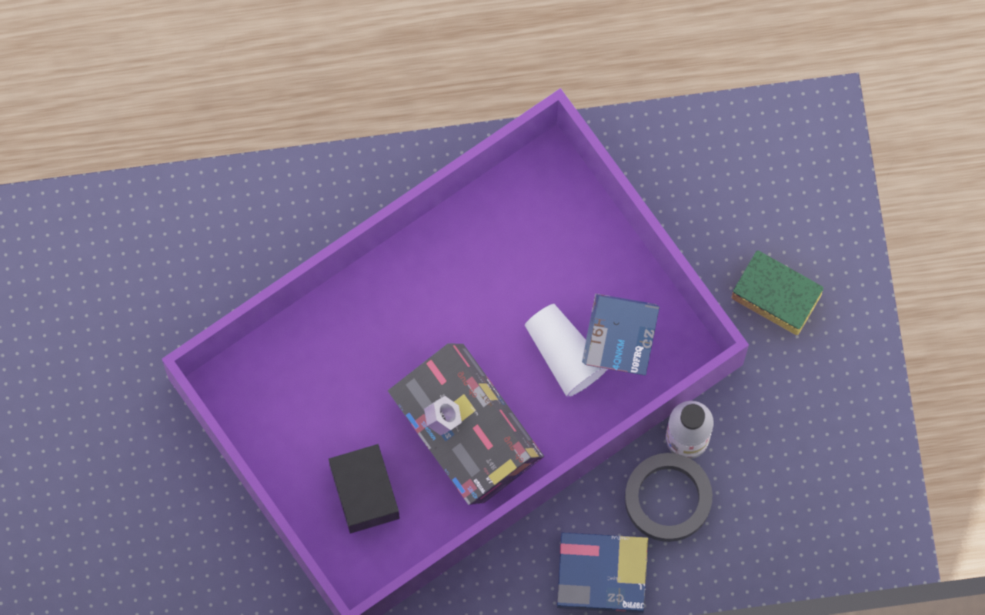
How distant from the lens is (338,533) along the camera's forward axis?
5.444 meters

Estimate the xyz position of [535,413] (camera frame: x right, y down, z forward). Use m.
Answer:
(0.053, 0.133, 5.479)

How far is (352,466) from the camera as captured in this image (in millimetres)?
5406

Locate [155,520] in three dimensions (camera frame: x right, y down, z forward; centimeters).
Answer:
(-41.9, 26.6, 545.0)

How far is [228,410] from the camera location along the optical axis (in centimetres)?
547.8

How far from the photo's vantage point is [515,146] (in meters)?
5.525

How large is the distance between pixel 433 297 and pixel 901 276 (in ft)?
3.466

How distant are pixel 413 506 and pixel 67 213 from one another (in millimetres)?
579

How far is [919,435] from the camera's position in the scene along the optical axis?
6279 millimetres

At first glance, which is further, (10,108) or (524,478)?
(10,108)

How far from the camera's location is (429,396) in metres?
5.406

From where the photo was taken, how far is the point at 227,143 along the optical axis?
6370 mm

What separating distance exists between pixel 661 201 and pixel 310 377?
0.498 meters

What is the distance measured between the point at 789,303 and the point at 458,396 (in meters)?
0.436

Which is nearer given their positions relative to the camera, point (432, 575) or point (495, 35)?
point (432, 575)

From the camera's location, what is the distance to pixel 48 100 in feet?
20.941

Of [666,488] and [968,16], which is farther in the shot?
[968,16]
